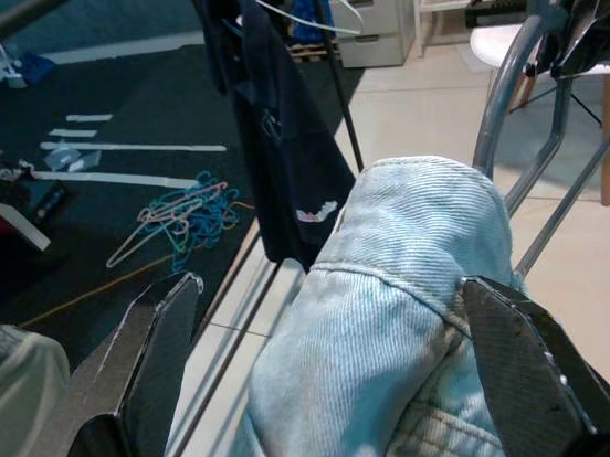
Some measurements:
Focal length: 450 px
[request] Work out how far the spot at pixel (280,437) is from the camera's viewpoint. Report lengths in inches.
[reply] 4.6 in.
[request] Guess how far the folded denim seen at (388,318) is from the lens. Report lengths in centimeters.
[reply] 11.9 cm.
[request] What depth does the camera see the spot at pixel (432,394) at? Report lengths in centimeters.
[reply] 12.7 cm.
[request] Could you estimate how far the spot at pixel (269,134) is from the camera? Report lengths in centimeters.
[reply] 80.7 cm.
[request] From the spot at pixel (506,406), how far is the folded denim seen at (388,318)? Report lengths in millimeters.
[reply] 39 mm.
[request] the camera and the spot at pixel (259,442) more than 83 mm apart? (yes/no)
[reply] Yes.
